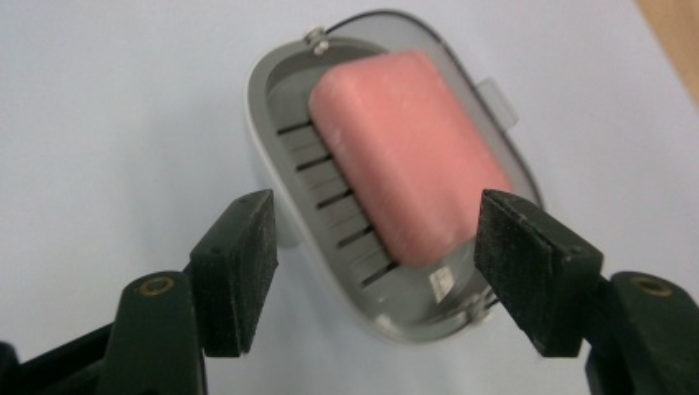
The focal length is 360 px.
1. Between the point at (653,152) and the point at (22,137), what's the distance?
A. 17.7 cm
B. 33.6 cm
B.
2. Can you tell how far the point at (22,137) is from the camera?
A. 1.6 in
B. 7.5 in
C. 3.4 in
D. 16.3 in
B.
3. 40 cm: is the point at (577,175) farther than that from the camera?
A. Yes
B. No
B.
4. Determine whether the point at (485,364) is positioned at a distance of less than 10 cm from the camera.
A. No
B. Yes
A.
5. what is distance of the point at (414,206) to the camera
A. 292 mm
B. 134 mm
B.
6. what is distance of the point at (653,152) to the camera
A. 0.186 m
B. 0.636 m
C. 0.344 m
A.
